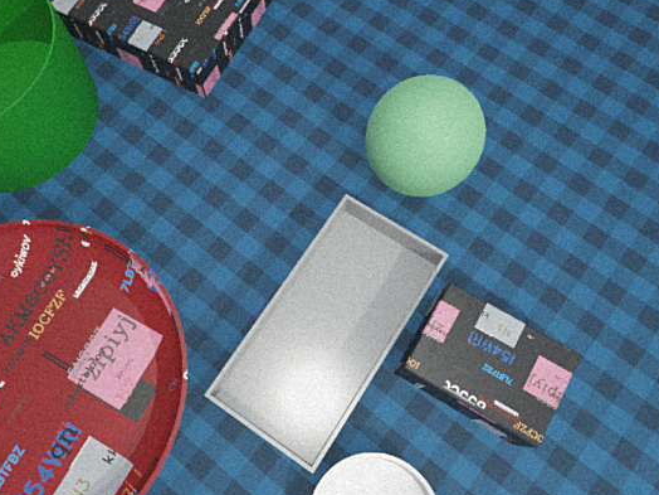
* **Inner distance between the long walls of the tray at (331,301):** 6.5 centimeters
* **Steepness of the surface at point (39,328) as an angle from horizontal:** 0 degrees
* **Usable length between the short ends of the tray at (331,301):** 13.6 centimeters
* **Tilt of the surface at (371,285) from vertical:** 90 degrees
